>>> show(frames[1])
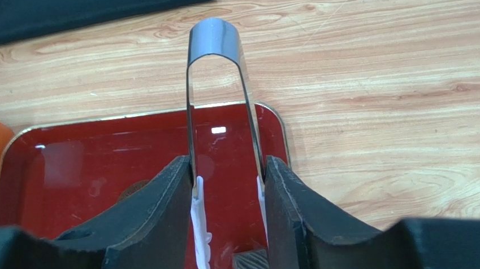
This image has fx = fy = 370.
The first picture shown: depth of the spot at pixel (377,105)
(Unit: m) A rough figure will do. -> ~0.33 m
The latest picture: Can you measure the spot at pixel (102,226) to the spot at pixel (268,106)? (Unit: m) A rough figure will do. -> ~0.24 m
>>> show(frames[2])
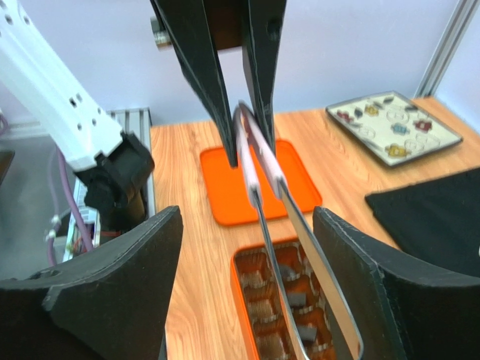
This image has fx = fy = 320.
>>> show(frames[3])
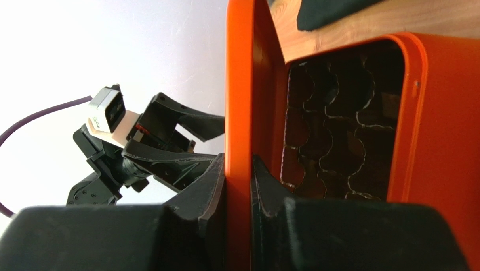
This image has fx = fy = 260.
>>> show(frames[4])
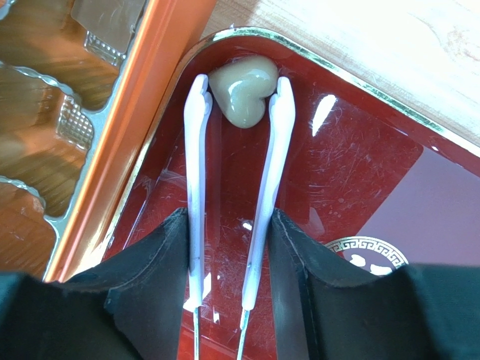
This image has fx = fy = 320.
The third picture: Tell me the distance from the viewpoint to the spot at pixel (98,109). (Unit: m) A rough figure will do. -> ~0.30 m
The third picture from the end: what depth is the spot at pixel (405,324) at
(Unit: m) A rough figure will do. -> ~0.06 m
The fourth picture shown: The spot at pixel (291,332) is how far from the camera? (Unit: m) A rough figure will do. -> ~0.08 m
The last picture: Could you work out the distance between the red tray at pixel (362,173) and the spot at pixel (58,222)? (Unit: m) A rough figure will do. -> ~0.12 m
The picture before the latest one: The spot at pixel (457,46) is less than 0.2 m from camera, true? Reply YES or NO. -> YES
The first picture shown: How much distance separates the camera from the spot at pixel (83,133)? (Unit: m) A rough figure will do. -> ~0.32 m
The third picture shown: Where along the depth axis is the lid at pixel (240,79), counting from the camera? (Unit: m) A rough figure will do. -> ~0.10 m
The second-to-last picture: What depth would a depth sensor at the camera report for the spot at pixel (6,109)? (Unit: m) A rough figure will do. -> ~0.63 m
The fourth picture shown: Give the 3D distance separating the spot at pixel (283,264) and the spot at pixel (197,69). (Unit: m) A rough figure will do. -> ~0.09 m
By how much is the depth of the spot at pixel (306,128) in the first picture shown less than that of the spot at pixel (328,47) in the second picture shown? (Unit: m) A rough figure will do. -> 0.39 m
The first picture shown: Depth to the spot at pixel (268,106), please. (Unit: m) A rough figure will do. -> ~0.31 m
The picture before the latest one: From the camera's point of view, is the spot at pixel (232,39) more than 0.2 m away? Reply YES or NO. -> NO
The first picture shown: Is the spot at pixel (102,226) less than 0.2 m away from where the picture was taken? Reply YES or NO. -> YES
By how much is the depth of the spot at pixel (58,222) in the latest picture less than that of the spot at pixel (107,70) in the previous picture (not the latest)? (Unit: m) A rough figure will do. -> 0.53 m
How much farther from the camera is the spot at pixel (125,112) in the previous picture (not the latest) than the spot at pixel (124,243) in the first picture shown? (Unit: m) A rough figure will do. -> 0.29 m
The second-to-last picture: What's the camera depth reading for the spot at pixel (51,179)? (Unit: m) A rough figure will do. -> ~0.69 m
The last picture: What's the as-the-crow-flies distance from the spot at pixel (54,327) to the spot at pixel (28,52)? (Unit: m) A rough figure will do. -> ~0.10 m
